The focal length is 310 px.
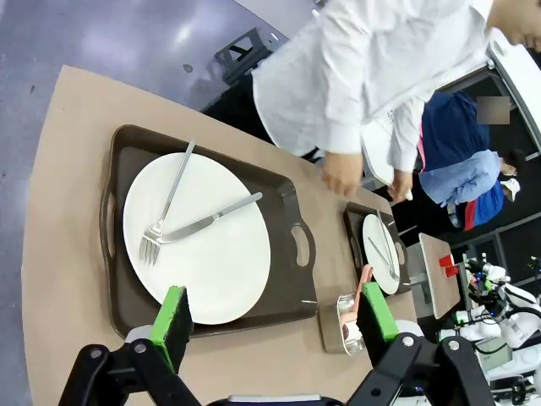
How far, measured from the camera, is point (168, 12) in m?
1.900

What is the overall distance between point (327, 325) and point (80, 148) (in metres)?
0.529

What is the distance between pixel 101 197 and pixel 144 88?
56.76 inches

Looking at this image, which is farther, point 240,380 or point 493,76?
point 493,76

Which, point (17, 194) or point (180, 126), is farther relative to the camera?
point (17, 194)

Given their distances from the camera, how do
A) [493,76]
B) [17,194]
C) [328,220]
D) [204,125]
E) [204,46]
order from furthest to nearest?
1. [493,76]
2. [204,46]
3. [17,194]
4. [328,220]
5. [204,125]

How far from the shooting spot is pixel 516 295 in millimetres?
849

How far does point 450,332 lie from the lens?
1714 mm

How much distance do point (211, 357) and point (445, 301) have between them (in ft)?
7.074

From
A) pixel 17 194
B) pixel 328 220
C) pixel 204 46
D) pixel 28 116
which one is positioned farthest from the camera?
pixel 204 46

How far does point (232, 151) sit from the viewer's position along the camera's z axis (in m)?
0.581

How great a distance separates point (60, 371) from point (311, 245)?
1.630 feet

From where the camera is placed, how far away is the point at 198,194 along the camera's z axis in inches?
18.12

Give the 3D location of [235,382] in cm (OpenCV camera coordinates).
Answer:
(-5.1, 25.7, 40.0)

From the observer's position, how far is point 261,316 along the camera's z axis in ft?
1.577

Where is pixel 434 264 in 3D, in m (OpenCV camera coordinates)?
(1.205, 0.414, 2.000)

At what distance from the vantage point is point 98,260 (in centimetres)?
32.5

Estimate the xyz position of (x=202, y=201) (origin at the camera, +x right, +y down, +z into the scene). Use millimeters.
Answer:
(-104, -9, 464)

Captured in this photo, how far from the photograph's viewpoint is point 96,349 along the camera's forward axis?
0.088m

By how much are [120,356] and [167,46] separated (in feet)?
6.995

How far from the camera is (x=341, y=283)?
71.2 centimetres

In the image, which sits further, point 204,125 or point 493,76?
point 493,76

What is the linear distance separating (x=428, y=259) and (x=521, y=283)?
2875 mm
